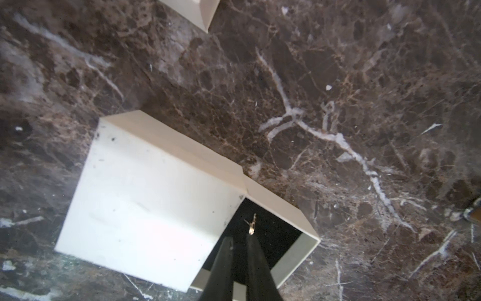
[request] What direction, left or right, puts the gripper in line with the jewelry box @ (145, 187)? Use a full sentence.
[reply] Relative to the gripper, the jewelry box @ (145, 187) is on the left.
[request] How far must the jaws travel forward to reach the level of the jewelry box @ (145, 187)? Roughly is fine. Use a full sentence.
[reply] The remaining forward travel before the fingers are even with the jewelry box @ (145, 187) is 7 millimeters.
